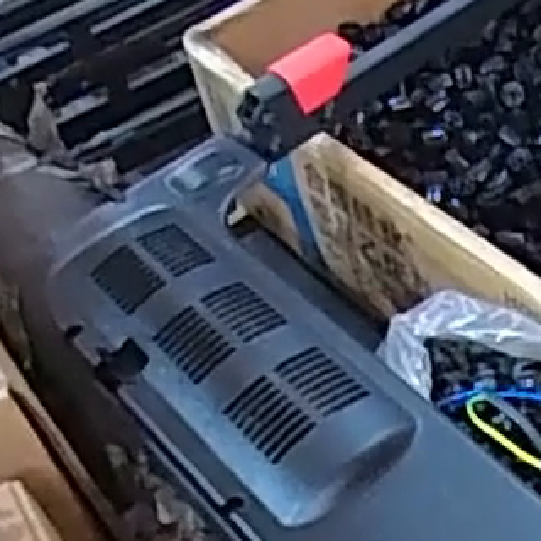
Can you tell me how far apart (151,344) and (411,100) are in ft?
1.411

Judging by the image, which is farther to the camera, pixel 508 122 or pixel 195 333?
pixel 508 122

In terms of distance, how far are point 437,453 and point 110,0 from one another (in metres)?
1.141

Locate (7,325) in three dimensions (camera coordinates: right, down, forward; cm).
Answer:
(-17.1, 3.5, 82.7)

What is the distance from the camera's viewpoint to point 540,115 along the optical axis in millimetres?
989

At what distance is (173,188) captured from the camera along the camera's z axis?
0.780 meters

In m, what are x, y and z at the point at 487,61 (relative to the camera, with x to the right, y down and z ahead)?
(0.188, -0.181, 1.030)

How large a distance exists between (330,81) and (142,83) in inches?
36.99

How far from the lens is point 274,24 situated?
1.027 meters

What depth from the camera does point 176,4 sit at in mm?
1640

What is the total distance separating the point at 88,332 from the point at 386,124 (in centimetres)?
38.8

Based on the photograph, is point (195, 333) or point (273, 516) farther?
point (195, 333)

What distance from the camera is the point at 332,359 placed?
0.645 meters

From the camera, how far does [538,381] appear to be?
691 millimetres

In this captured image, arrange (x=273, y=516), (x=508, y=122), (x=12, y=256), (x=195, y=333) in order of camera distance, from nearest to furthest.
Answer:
(x=273, y=516)
(x=195, y=333)
(x=12, y=256)
(x=508, y=122)

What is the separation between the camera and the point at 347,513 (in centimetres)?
58.0

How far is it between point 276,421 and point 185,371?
0.207 feet

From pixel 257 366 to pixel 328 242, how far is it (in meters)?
0.302

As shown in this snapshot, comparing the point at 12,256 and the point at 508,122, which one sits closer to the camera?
the point at 12,256

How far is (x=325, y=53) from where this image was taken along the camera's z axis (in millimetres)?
812

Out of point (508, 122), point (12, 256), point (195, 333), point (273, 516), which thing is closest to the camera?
point (273, 516)

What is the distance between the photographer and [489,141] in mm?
989

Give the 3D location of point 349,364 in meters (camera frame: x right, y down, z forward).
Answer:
(0.042, 0.049, 0.644)
